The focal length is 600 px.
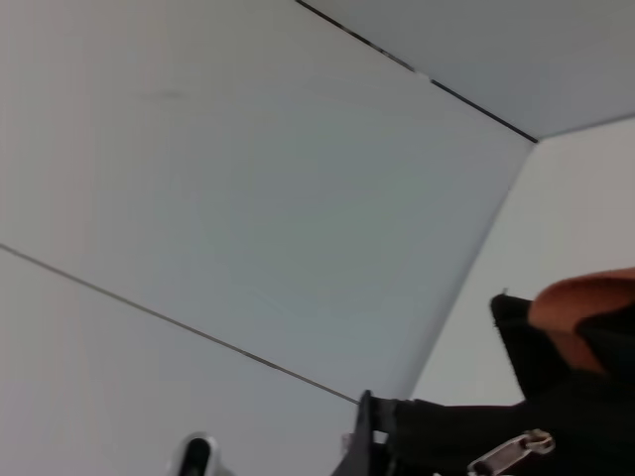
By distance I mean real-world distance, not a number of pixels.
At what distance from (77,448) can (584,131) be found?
2.202ft

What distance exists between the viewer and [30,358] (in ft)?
2.186

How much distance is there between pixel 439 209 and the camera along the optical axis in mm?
761

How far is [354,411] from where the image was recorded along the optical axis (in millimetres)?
751

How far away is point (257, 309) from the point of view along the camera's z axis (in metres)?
0.719

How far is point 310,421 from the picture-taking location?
2.425 feet

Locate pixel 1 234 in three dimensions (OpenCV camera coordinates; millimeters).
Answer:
(-349, -5, 656)

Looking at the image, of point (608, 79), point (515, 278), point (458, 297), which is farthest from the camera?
point (458, 297)

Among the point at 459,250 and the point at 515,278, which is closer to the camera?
the point at 515,278

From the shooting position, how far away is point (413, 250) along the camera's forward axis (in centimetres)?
75.7

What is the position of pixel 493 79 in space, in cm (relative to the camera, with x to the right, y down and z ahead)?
(19.0, -17.9, 67.8)

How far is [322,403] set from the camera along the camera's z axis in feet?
2.434

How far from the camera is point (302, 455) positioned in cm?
73.8

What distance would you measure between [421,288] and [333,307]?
0.380ft

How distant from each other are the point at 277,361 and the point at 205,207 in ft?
0.668

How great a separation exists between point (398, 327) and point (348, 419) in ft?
0.426

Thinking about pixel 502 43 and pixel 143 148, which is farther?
pixel 143 148

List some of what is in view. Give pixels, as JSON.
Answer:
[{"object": "orange strap", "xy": [585, 302]}]
